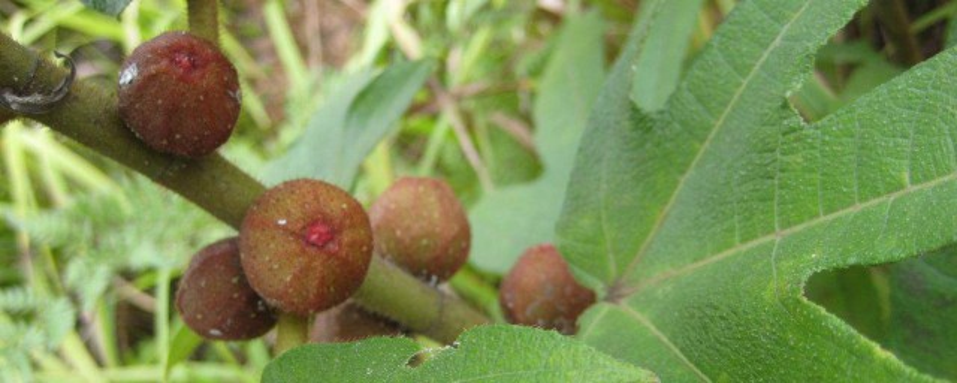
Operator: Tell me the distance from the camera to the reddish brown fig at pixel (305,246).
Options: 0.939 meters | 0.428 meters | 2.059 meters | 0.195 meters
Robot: 0.195 meters
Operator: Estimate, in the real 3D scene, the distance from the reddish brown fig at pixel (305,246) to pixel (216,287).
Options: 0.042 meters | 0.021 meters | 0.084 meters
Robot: 0.021 meters
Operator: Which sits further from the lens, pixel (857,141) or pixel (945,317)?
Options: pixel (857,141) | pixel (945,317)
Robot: pixel (945,317)
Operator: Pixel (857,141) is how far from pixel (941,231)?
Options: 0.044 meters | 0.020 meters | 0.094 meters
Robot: 0.020 meters
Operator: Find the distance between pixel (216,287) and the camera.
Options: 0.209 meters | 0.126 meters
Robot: 0.209 meters
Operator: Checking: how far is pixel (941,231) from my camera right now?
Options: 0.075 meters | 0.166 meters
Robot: 0.166 meters
